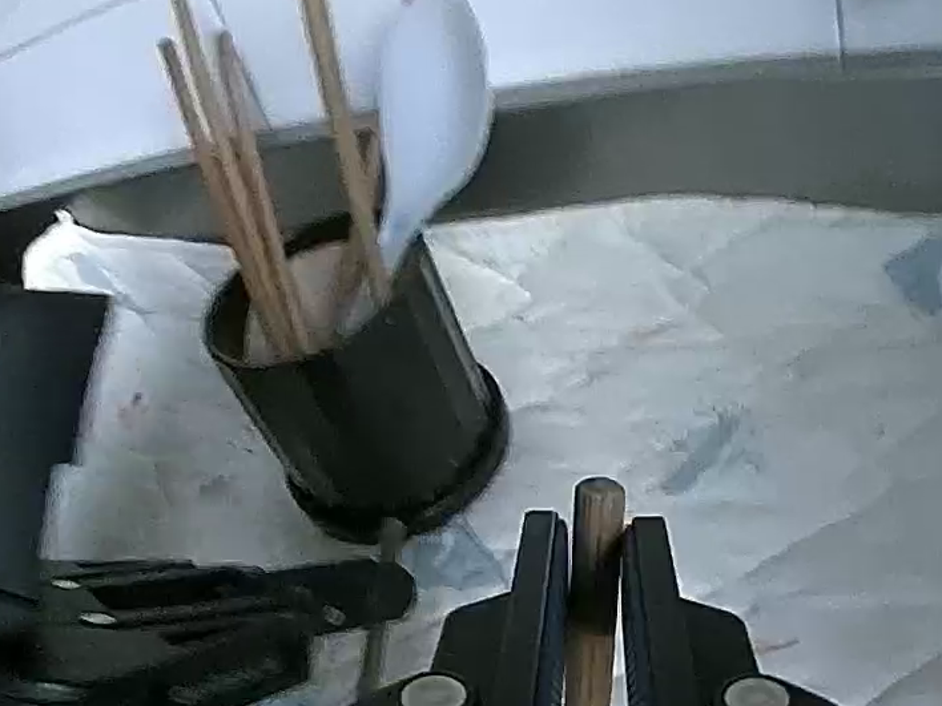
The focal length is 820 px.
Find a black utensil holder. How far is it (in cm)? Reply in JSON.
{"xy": [386, 423], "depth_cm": 31.6}
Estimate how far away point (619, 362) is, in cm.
40.4
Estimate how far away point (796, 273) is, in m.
0.387
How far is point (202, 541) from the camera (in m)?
0.370
